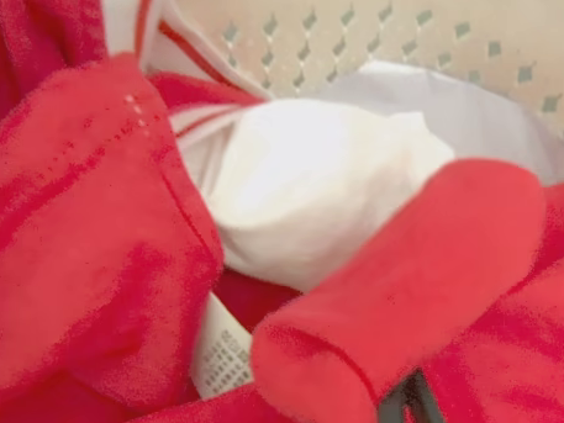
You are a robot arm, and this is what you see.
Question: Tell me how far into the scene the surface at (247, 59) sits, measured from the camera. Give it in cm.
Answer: ~22.1 cm

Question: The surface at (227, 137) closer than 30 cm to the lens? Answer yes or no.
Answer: Yes

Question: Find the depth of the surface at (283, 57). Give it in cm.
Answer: ~22.2 cm

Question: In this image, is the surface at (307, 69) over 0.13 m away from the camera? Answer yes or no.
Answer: Yes

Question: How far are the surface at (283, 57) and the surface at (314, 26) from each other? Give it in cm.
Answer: ~1.7 cm

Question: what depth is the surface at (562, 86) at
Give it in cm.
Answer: ~17.7 cm

